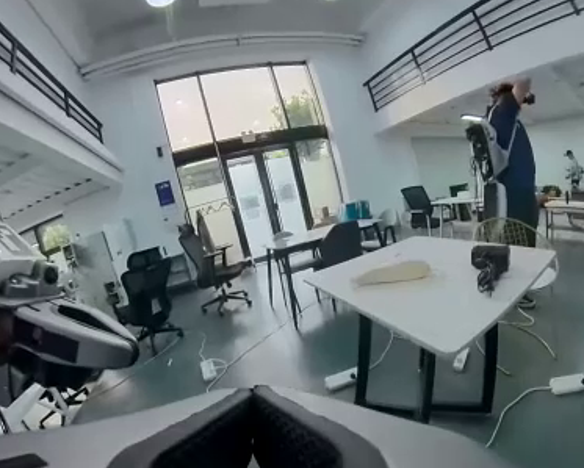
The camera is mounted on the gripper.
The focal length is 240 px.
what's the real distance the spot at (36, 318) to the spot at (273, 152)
5.52 metres or so.

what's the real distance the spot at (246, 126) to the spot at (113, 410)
5.35 metres or so.

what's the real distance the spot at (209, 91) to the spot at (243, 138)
1.34 metres or so.

